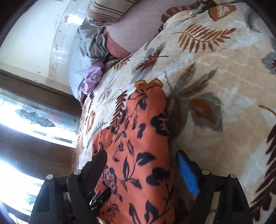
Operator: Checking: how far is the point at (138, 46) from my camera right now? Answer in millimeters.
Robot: 394 millimeters
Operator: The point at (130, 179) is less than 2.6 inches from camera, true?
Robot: no
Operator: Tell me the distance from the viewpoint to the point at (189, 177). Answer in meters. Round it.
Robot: 0.07 meters
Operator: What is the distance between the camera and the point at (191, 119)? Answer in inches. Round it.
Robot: 6 inches
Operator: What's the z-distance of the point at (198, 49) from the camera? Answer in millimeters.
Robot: 158 millimeters
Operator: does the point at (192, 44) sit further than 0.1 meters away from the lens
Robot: yes
